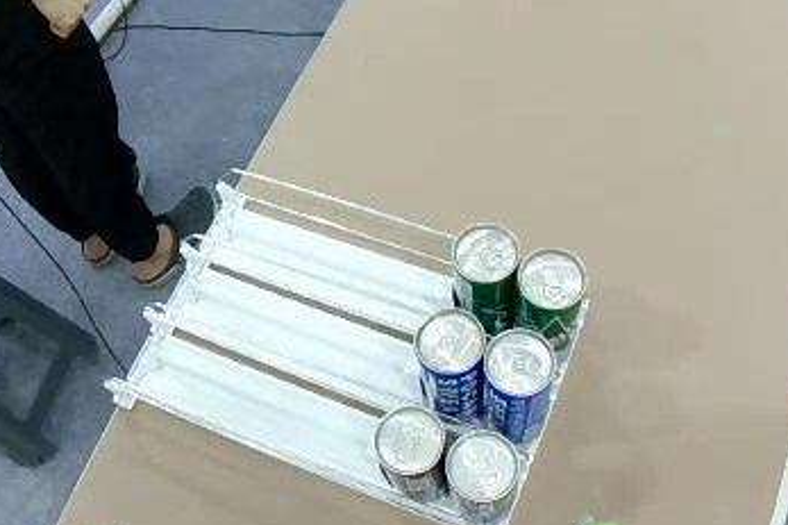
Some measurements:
Is the blue Pocari Sweat can at (453, 339) slimmer than 0.9 inches? (yes/no) no
Considering only the vertical axis of the image, is the blue Pocari Sweat can at (453, 339) down or up from the green can at (482, 251)? down
